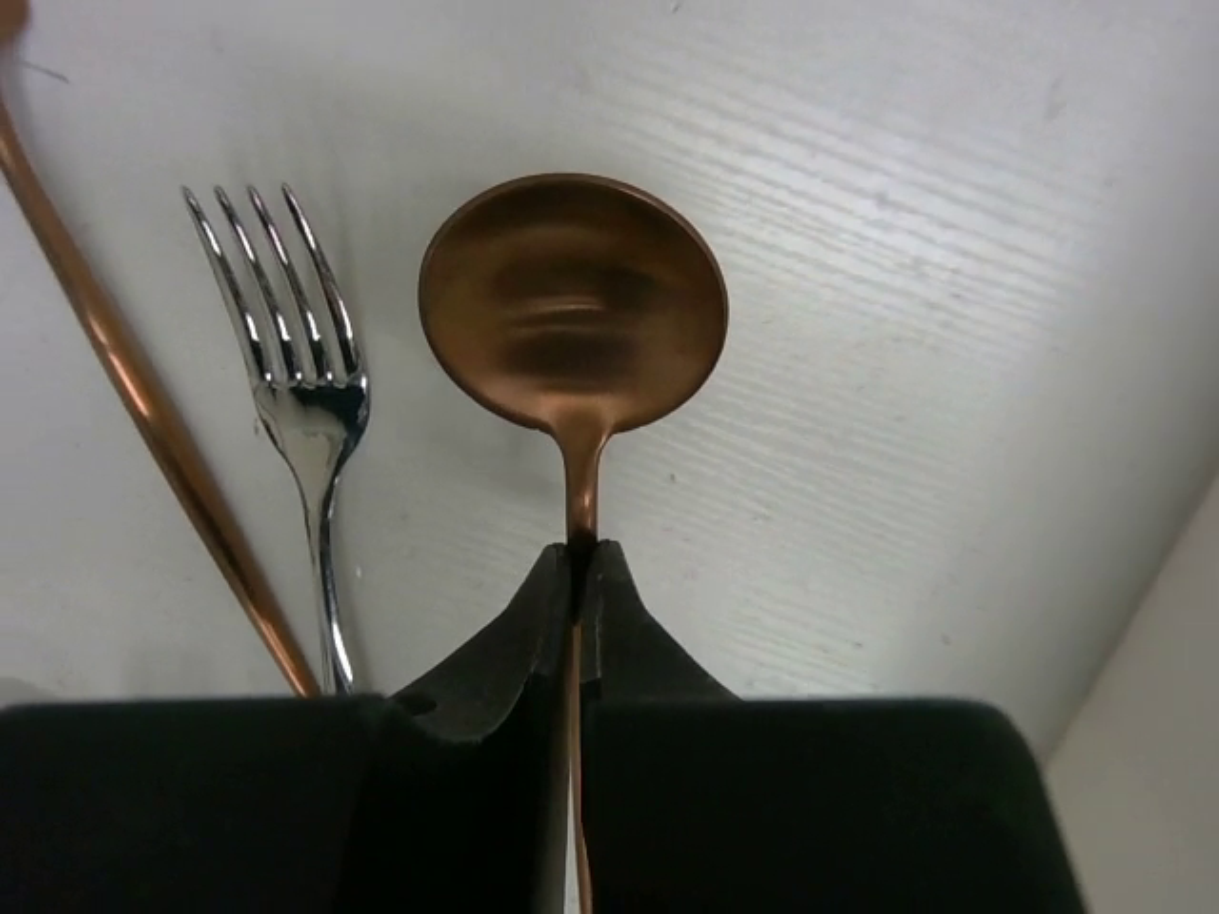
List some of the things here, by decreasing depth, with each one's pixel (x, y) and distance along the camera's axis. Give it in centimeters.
- copper utensil handle: [149, 404], 17.0 cm
- silver fork: [303, 358], 16.9 cm

